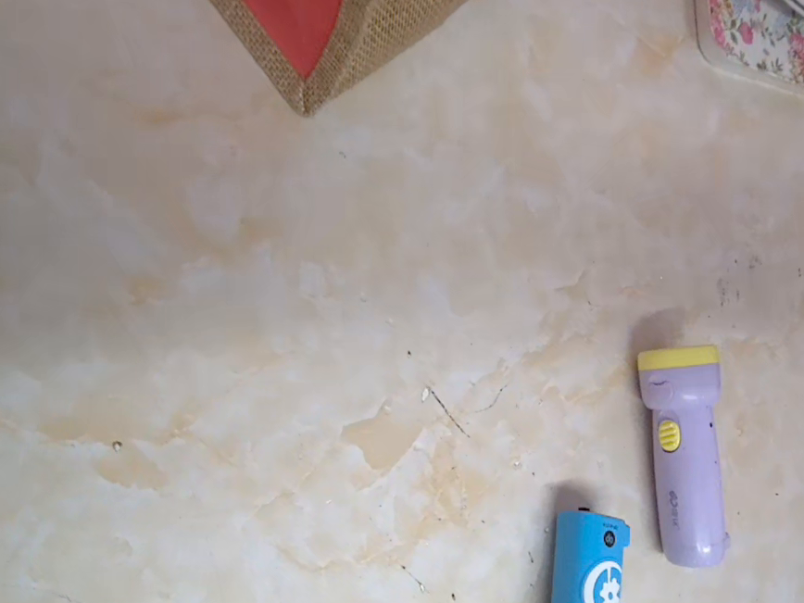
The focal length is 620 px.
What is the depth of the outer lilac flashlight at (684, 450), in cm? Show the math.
Real size ≈ 11.8 cm
Edges: (677, 348), (694, 566)
Apparent size = √((694 - 677)² + (566 - 348)²) = 219 px
Depth = focal length × real size / apparent size = 620 × 11.8 / 219 = 33.4 cm
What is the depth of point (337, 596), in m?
0.294
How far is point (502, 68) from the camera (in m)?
0.362
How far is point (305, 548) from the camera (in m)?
0.289
